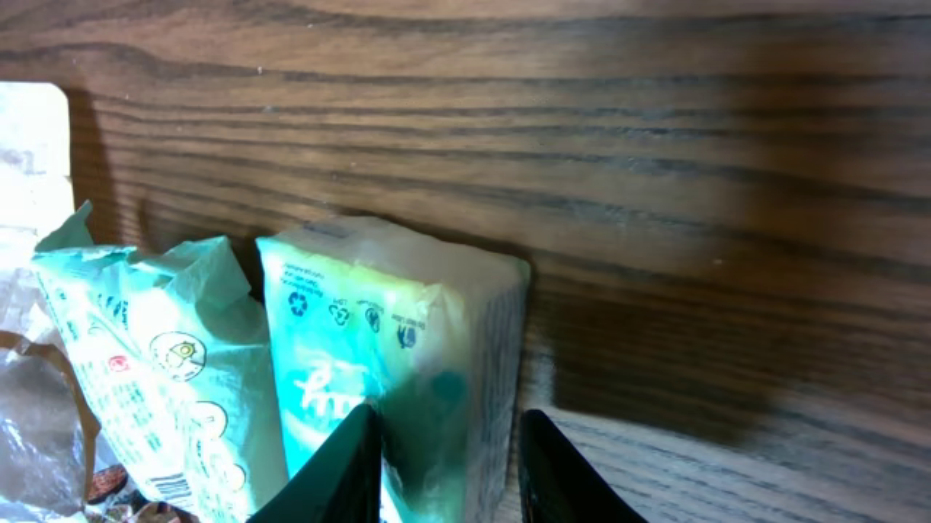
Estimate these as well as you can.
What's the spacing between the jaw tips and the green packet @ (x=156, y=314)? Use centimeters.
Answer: 7.3
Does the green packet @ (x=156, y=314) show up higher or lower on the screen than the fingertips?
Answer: higher
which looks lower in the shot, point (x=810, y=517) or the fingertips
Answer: point (x=810, y=517)
